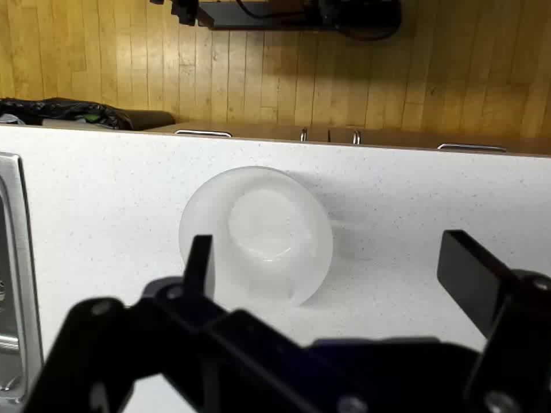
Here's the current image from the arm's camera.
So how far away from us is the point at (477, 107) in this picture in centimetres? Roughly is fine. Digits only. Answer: 136
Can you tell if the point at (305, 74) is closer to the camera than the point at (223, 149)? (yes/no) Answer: no
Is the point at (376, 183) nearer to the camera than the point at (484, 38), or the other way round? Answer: point at (376, 183)
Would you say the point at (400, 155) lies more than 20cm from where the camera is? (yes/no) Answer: yes
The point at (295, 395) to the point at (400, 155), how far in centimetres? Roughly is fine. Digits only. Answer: 53
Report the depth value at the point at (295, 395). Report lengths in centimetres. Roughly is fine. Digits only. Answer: 7
